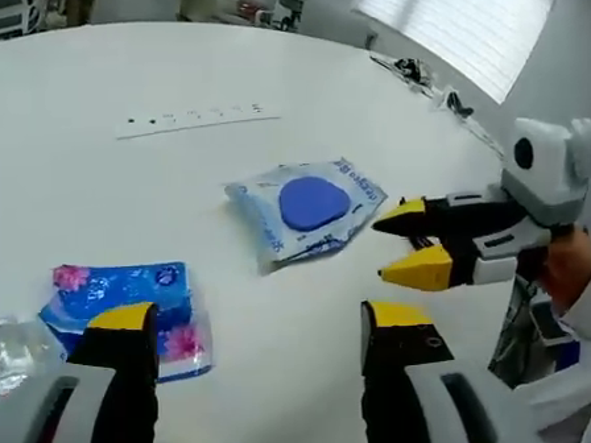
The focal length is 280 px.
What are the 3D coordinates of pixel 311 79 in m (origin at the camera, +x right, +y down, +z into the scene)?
(0.053, -0.379, 0.684)

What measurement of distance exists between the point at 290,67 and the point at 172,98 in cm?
40.9

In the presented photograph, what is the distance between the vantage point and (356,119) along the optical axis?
2.017ft

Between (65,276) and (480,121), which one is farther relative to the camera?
(480,121)

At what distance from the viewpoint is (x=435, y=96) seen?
1.227 metres

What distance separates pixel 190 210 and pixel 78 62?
460 mm

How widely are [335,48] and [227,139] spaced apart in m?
1.016

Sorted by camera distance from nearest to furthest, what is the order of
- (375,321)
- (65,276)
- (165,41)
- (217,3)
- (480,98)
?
(375,321) → (65,276) → (165,41) → (480,98) → (217,3)

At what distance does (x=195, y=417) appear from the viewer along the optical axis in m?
0.175

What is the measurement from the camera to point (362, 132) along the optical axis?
1.900ft

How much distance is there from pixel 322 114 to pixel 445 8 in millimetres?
2178

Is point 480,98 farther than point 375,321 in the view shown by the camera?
Yes

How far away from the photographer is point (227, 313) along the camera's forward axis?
24.4 centimetres

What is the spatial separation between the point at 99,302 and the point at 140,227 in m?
0.096

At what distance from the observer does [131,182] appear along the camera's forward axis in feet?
0.921

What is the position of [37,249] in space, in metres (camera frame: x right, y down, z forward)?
(-0.248, 0.040, 0.185)

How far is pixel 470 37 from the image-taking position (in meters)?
1.545

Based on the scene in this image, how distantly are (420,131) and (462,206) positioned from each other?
25.88 inches

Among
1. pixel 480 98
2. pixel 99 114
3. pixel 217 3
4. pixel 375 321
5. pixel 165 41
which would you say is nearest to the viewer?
pixel 375 321

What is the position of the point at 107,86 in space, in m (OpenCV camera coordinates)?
(-0.328, -0.231, 0.364)

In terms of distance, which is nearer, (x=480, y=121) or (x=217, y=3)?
(x=480, y=121)

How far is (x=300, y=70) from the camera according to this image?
698 millimetres

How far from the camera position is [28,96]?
27.1 cm
